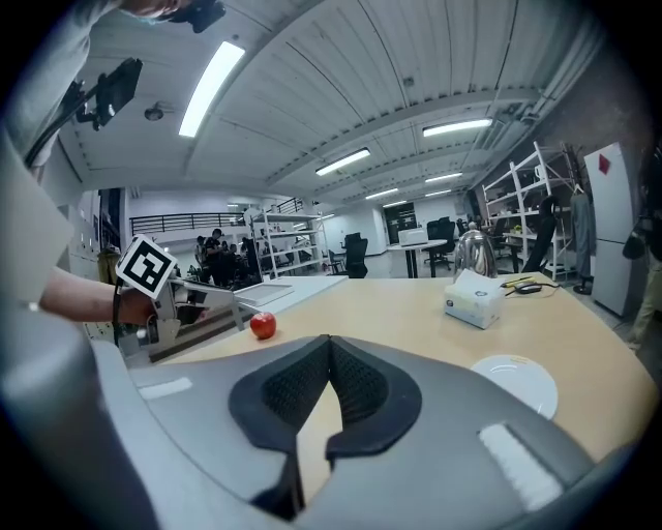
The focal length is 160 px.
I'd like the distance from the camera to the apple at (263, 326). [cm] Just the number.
40.7
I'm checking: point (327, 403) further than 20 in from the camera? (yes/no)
No.
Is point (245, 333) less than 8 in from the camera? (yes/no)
No.
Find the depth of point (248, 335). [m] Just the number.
0.455
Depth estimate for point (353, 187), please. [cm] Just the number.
480.2
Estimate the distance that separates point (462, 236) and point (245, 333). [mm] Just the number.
813
